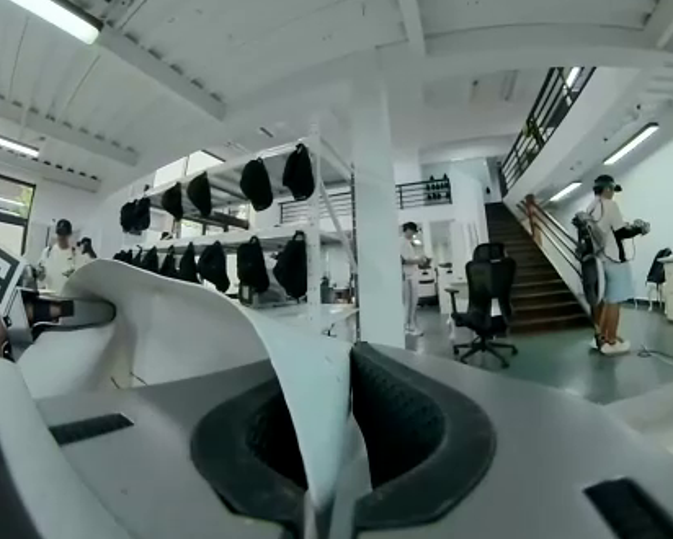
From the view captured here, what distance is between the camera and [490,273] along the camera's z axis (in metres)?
1.93

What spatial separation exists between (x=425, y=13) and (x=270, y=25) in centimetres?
106.3

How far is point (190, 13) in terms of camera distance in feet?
3.21

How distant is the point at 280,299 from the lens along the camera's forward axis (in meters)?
1.61

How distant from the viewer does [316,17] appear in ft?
3.65

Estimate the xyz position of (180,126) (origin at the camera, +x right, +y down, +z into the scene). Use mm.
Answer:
(-1784, -1506, 2246)

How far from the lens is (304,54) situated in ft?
4.74

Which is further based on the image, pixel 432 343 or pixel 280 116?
pixel 432 343

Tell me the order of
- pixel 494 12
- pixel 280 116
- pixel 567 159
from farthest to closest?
pixel 567 159, pixel 280 116, pixel 494 12

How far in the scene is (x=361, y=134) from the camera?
4.726ft

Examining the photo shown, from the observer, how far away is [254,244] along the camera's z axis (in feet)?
3.67

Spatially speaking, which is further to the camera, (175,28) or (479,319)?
(479,319)

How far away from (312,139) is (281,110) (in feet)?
3.65

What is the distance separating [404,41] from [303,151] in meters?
1.30

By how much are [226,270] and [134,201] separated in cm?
124.4

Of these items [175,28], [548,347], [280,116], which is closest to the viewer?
[175,28]

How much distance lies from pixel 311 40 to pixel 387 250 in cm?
159.1

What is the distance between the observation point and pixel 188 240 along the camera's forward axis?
4.470 ft

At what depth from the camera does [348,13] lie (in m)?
1.08

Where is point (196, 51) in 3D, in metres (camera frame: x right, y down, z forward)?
(-1.114, -1.577, 1.308)

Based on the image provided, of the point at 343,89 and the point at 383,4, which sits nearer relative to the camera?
the point at 383,4

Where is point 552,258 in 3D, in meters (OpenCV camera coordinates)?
(3.590, -0.032, 3.301)

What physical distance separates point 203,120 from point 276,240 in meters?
1.99
